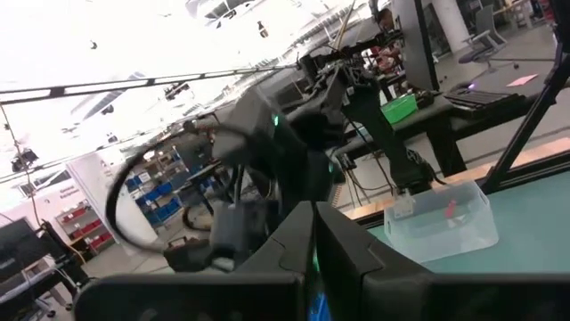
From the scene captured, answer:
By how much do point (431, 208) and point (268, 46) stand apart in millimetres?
4699

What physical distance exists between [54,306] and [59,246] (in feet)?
4.339

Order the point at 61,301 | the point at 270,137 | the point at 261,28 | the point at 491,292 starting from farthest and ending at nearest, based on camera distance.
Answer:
the point at 261,28 > the point at 61,301 > the point at 270,137 > the point at 491,292

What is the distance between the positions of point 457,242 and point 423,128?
0.602 m

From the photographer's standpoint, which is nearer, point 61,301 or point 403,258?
point 403,258

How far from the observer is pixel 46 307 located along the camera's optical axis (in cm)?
349.1

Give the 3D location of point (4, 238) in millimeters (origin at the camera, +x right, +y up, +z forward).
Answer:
(-2477, -658, 2504)

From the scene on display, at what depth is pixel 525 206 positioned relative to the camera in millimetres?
570

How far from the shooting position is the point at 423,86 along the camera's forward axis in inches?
40.92

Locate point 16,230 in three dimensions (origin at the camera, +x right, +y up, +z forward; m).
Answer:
(-2.474, -0.612, 2.604)

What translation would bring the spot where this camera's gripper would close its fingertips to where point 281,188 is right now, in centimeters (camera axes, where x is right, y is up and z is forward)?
(-1.5, -0.4, 15.6)

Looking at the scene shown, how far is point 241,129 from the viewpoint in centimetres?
24.2

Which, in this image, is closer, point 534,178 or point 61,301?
point 534,178

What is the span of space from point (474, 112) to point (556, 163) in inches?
14.62

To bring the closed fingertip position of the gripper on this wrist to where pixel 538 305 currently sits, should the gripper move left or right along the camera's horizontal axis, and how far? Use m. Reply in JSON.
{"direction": "right", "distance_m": 0.021}

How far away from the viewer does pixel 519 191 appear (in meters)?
0.619

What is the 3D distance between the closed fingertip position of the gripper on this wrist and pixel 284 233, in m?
0.034

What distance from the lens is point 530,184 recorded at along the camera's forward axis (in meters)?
0.622

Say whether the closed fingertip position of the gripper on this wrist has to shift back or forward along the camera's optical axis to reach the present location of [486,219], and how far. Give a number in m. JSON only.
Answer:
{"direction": "forward", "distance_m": 0.409}

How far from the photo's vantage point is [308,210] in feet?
0.313

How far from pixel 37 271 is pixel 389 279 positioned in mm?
3685

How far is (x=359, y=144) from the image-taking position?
46.04 inches

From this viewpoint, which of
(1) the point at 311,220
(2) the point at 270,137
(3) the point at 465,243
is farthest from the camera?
(3) the point at 465,243

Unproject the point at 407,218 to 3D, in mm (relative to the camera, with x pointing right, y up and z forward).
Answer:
(300, -139, 719)

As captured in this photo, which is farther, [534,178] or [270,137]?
[534,178]

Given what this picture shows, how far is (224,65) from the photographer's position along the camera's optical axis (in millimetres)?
4875

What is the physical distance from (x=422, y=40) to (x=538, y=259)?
27.26 inches
